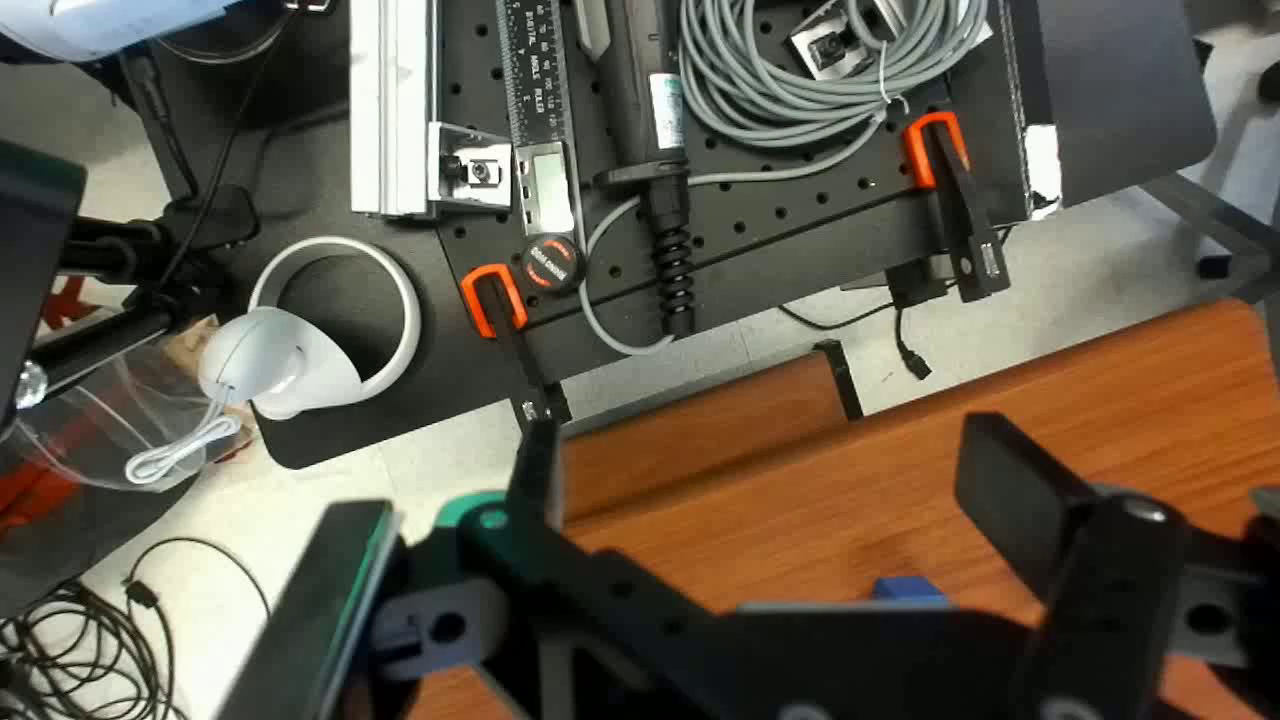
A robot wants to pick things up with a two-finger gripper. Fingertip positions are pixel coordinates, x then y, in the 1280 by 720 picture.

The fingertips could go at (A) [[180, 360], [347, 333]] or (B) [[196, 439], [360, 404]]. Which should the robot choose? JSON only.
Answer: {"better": "A", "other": "misses"}

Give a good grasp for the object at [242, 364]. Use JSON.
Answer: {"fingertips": [[264, 428], [289, 286]]}

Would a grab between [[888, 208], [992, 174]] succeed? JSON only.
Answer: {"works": true}

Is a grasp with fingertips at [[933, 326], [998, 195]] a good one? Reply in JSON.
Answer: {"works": true}

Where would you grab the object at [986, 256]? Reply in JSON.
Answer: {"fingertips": [[902, 233], [996, 189]]}

